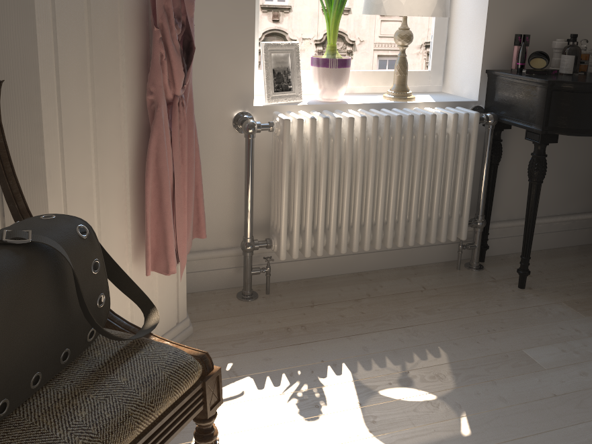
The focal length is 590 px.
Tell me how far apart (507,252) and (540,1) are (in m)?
1.09

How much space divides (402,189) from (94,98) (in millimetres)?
1222

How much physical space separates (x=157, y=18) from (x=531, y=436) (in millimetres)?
1422

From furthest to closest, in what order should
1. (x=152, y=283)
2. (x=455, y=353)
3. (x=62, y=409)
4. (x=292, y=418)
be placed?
(x=455, y=353) → (x=152, y=283) → (x=292, y=418) → (x=62, y=409)

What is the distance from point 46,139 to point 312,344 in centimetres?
106

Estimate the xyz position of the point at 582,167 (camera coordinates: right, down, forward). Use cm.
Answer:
(131, -25, 269)

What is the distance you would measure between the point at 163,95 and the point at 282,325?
0.91 metres

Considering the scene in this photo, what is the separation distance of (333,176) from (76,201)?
3.14 feet

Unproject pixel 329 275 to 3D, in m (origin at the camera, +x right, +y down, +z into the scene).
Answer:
(0.13, 0.21, 2.42)

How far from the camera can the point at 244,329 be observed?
2.02 meters

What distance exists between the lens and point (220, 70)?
2.01 m

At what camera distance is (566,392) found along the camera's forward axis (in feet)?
5.79

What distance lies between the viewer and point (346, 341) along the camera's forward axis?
197 centimetres

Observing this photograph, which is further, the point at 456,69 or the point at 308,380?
the point at 456,69

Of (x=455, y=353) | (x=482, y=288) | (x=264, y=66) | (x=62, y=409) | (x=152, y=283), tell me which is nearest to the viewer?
(x=62, y=409)

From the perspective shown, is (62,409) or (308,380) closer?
(62,409)

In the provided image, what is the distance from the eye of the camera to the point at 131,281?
108 centimetres

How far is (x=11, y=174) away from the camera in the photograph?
1.11m

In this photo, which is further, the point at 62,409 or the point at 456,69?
the point at 456,69

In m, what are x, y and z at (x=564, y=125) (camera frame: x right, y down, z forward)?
(0.96, -0.34, 2.09)

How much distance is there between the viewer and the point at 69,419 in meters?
0.86

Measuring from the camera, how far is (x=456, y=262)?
2592mm

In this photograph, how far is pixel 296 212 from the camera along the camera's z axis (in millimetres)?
2107
